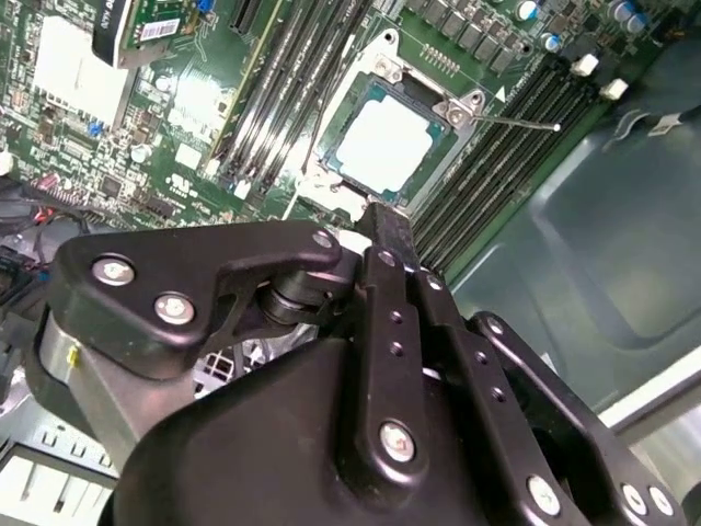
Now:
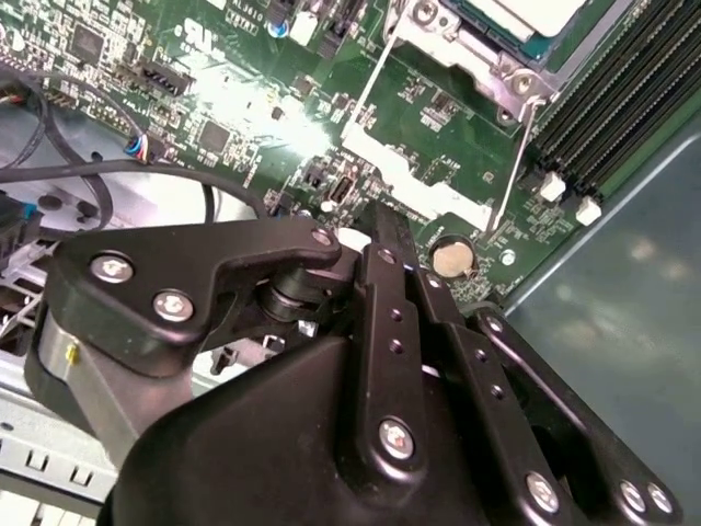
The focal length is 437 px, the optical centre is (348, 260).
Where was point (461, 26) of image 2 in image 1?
[342, 183]
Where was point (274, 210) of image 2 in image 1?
hidden
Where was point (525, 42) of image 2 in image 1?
[381, 192]
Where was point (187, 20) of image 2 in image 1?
[174, 174]
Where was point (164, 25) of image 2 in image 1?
[159, 177]
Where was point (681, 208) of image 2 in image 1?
[485, 293]
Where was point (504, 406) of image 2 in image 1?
on the gripper
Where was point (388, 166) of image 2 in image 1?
hidden
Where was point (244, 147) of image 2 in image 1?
hidden
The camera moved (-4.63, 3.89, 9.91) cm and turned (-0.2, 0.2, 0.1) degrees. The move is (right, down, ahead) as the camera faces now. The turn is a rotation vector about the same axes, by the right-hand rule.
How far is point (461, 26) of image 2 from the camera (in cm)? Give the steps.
In image 1: (342, 183)
Lens distortion: small
With the camera's turn undone = (342, 183) rotated by (0.2, -0.2, -0.1) degrees = (340, 181)
Shift in y = 181 - 26 = 155 px
Pixels from centre = 181 - 260 = -79 px
Depth = (focal length * move down - pixels from centre * move ahead) / shift = (437 * 3.89 - (-79) * 9.91) / 155 = (1699.93 - (-782.89)) / 155 = 2482.82 / 155 = 16.0 cm
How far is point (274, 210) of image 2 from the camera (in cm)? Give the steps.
In image 1: hidden, so can't triangulate
Estimated depth: about 20.7 cm
